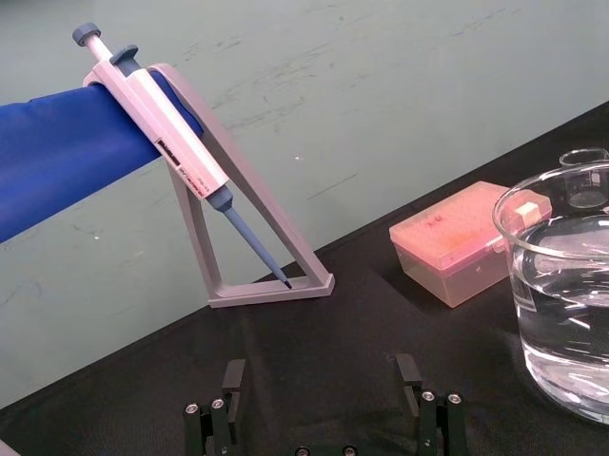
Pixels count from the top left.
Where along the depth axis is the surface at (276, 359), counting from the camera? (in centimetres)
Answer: 34.3 cm from the camera.
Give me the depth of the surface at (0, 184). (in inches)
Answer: Depth: 9.2 in.
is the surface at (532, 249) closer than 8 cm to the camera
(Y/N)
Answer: N
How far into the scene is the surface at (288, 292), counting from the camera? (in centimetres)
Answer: It's about 39.9 cm away.
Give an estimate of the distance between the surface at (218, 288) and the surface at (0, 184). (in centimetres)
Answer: About 24.6 cm.
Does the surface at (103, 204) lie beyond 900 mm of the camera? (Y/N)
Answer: N
